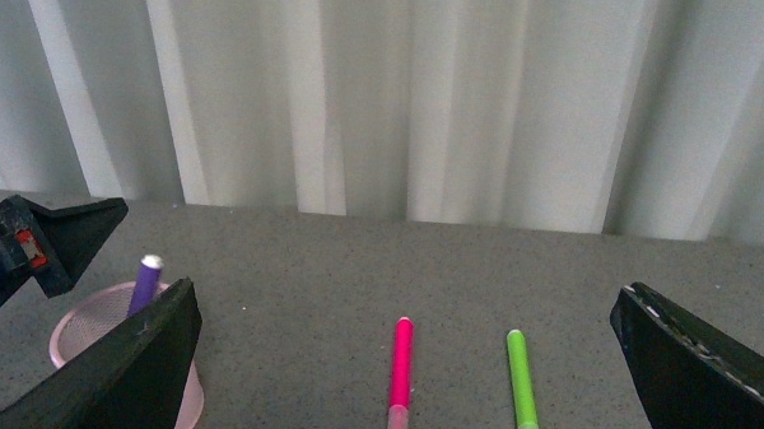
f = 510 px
Q1. Work out how far left or right the purple pen near <150, 265> is from the claw.
Options: right by 15 cm | left by 15 cm
A1. left by 15 cm

Q2. Left of the end effector or right of it, where's the pink pen near <403, 348>?
Options: left | right
A2. right

Q3. remaining TCP advance to the pink pen near <403, 348>?
Options: 23 cm | 46 cm | 12 cm
A3. 23 cm

Q4. Find how much the pink pen near <403, 348> is above or below the end effector axis, per the wrist camera.
Options: up by 28 cm | down by 28 cm
A4. down by 28 cm

